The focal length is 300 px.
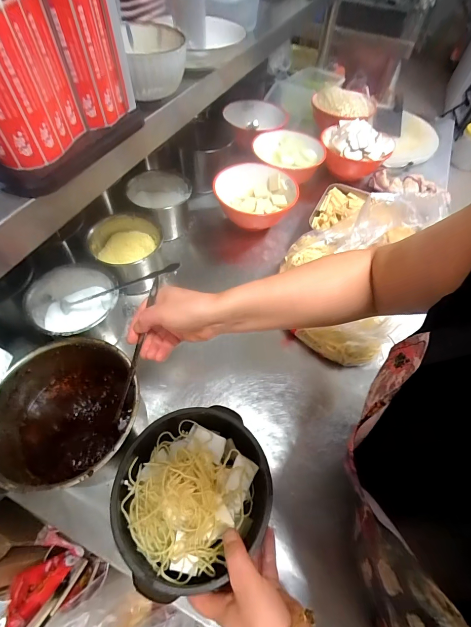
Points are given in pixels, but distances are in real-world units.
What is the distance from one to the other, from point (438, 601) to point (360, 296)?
0.881 ft

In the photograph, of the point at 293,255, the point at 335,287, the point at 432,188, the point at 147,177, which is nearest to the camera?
the point at 335,287

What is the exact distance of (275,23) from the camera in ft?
1.93

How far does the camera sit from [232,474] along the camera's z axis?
14.46 inches

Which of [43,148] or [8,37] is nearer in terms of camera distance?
[8,37]

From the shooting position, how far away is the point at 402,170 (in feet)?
2.80

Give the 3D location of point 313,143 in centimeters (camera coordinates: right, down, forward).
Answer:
(20.5, -44.9, 79.6)

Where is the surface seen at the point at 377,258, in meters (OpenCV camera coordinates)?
(0.159, -0.062, 0.338)

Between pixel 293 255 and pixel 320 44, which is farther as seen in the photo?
pixel 320 44

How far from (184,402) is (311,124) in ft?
2.55

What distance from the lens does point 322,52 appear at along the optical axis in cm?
107.4

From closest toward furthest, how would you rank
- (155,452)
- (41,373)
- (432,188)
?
(155,452) → (41,373) → (432,188)

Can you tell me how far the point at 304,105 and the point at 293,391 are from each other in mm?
914

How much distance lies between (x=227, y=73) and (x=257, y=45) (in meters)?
0.13

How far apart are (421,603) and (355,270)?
0.29 m

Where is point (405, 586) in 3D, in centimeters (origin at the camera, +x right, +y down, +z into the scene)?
(9.8, 15.7, 17.3)

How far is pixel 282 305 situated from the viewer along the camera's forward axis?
1.173ft

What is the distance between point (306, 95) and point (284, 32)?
1.180 ft

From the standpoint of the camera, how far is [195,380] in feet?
1.62

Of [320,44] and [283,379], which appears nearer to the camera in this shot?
[283,379]

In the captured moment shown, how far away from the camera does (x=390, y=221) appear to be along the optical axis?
581 mm

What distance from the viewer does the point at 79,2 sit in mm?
251

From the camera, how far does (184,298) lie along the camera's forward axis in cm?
34.0
